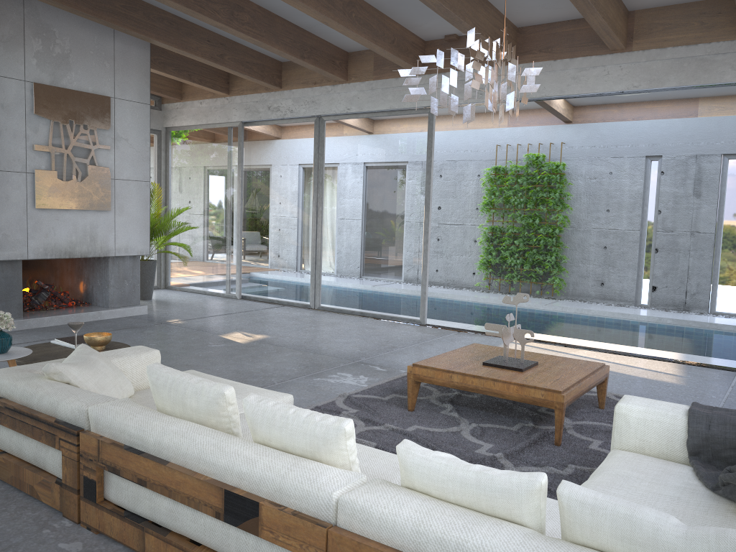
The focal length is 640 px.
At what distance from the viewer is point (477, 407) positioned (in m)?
4.66

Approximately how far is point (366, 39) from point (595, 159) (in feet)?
18.5

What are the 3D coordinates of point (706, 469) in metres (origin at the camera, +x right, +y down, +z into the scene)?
(1.48, 0.85, 2.79)

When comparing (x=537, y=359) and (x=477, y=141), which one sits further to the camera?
(x=477, y=141)

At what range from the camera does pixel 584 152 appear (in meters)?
10.9

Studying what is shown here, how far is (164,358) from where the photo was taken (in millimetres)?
5885

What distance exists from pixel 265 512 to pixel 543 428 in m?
2.62

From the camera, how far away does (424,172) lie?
8059 millimetres

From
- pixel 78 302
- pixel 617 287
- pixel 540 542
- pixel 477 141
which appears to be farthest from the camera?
pixel 477 141

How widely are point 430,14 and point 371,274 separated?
334 centimetres

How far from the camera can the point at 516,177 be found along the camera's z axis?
11.5m

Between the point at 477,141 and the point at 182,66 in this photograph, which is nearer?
the point at 182,66

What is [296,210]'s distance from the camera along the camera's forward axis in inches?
367

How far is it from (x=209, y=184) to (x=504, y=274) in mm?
5459

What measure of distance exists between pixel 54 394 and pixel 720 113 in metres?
10.2

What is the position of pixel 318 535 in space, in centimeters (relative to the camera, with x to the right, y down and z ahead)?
(-15, 80, 197)

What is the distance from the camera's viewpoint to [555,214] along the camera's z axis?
36.3ft

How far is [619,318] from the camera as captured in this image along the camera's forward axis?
9714 mm

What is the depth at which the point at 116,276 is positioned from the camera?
8.03 m

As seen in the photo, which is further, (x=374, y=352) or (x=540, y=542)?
(x=374, y=352)

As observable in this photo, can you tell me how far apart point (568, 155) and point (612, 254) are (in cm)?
187

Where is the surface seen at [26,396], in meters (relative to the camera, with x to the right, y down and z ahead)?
(-1.61, 0.57, 3.01)

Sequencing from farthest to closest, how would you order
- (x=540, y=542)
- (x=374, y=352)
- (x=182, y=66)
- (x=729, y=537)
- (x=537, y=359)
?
(x=182, y=66), (x=374, y=352), (x=537, y=359), (x=540, y=542), (x=729, y=537)
